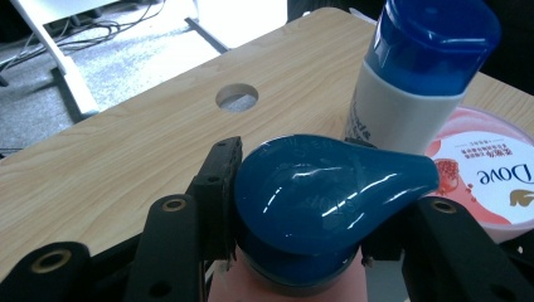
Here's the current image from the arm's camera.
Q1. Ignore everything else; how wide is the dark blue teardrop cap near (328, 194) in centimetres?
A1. About 4.7 cm

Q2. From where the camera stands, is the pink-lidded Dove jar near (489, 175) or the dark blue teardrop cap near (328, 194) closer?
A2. The dark blue teardrop cap

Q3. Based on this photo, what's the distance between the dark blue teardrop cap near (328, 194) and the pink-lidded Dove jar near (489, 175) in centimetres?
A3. About 14.9 cm

